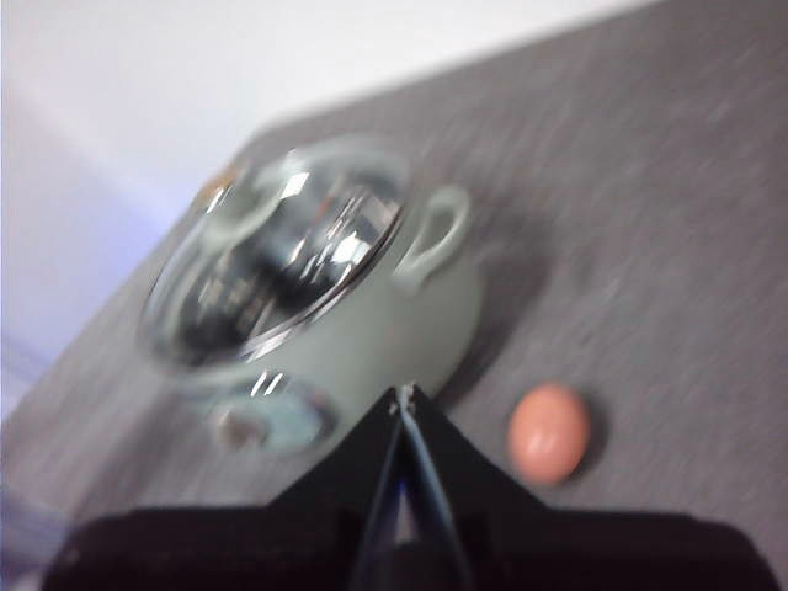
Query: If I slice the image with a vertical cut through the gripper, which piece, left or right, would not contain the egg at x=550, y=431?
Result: Left.
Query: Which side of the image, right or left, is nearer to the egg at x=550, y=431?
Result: Right.
